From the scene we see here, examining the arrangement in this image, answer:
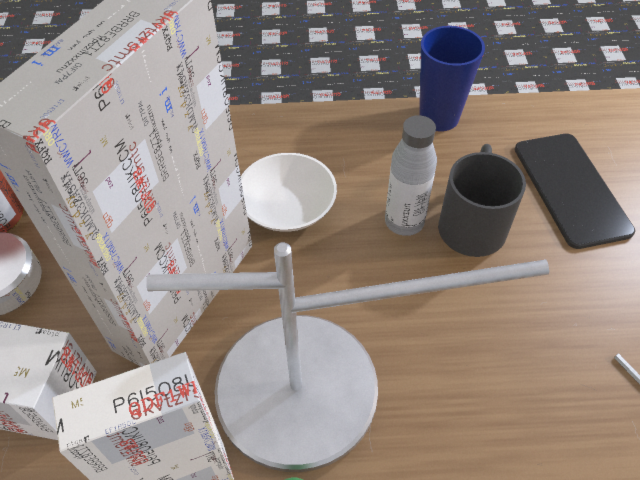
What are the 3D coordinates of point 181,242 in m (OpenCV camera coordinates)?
(-0.117, 0.002, 0.536)

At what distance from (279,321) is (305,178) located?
187 mm

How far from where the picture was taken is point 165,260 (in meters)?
0.523

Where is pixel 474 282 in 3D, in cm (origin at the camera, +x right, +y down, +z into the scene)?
(10.7, 2.9, 43.7)

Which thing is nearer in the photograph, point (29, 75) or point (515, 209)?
point (29, 75)

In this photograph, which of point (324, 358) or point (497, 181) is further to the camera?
point (497, 181)

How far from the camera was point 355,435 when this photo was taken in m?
0.543

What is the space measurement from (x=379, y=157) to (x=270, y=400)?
32.8 centimetres

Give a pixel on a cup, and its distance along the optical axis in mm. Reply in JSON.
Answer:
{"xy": [448, 78], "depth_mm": 701}

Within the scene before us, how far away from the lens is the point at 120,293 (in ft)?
1.581

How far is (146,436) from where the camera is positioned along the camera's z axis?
0.397m

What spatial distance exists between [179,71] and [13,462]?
367 mm

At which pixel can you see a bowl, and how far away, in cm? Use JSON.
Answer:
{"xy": [288, 191], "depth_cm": 71.8}

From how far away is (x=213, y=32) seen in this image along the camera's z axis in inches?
18.02

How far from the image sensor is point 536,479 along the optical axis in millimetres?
533

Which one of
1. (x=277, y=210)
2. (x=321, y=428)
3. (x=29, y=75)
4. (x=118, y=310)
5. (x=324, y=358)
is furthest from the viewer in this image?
(x=277, y=210)

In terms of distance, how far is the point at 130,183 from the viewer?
0.439 metres

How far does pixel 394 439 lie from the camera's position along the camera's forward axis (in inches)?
21.82

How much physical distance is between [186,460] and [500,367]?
0.302 m
